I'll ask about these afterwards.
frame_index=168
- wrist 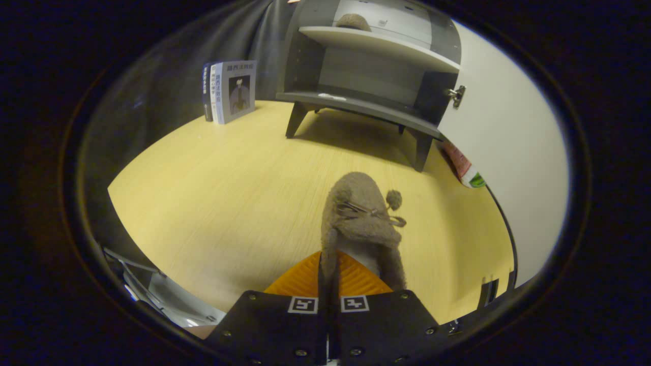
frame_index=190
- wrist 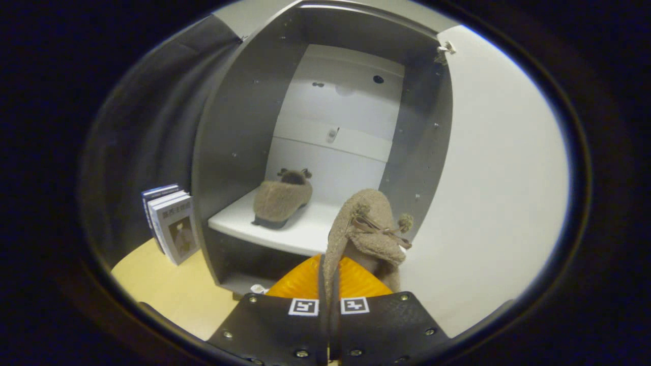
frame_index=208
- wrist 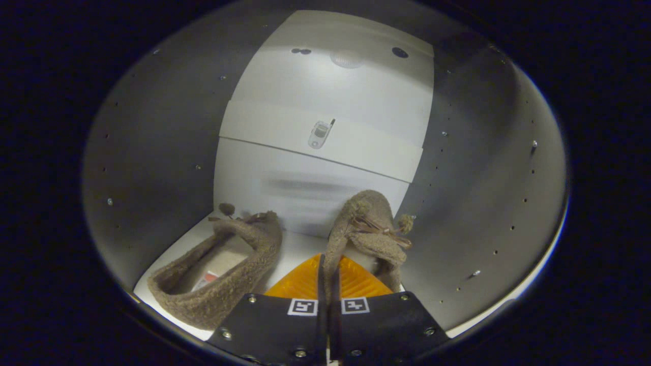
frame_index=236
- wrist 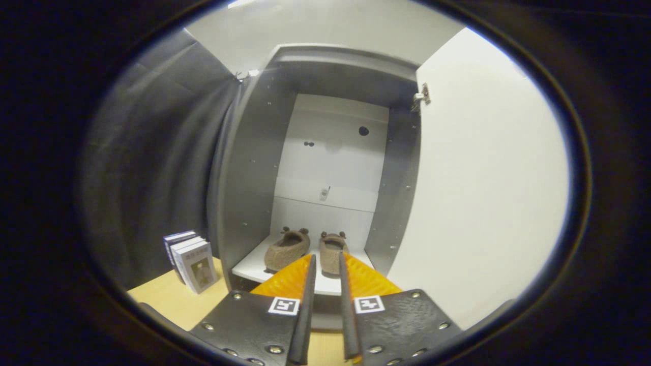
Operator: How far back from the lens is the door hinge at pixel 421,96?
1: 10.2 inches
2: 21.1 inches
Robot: 1
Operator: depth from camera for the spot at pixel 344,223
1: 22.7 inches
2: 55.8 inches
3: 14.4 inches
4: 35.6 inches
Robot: 1
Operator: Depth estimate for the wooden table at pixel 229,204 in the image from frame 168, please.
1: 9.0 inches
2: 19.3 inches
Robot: 1
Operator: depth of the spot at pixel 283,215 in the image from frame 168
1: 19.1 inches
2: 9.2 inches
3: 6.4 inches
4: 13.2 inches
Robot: 2
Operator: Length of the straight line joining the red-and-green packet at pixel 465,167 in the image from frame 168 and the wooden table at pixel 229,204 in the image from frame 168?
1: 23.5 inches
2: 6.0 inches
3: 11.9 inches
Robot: 1
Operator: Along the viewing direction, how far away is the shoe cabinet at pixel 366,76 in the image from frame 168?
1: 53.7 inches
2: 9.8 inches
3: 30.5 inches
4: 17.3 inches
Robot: 4
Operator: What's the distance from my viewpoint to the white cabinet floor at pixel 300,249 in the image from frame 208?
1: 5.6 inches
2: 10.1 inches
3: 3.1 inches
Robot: 2
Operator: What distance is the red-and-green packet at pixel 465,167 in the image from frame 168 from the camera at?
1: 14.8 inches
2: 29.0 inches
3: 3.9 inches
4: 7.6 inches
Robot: 1
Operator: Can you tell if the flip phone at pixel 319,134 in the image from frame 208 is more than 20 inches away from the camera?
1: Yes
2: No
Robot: 2
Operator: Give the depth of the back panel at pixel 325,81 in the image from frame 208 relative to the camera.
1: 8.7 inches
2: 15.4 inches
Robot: 1
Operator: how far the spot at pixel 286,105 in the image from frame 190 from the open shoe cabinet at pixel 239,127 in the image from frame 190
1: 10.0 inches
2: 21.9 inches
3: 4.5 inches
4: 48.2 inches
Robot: 1
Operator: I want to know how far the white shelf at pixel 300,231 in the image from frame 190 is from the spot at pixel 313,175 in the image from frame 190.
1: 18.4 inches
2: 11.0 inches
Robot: 2
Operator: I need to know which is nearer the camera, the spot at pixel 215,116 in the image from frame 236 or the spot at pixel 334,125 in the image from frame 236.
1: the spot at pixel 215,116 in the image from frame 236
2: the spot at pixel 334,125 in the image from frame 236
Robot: 2
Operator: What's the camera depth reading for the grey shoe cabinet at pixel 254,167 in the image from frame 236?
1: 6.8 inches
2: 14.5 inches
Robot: 2
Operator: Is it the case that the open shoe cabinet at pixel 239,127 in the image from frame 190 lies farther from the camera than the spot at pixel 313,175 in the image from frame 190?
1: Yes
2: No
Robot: 2
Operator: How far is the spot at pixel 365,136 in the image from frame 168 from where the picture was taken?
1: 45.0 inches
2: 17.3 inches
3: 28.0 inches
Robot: 2
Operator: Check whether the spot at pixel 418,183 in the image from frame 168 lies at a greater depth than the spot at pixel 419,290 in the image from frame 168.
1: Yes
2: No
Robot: 1
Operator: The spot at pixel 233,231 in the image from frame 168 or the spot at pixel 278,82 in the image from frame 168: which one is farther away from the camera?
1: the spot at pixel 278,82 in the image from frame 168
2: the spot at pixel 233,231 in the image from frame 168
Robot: 1
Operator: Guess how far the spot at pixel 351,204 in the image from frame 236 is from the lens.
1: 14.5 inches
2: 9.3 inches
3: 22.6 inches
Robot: 3
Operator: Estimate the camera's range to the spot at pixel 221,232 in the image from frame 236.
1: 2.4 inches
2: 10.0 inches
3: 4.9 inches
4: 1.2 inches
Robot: 2
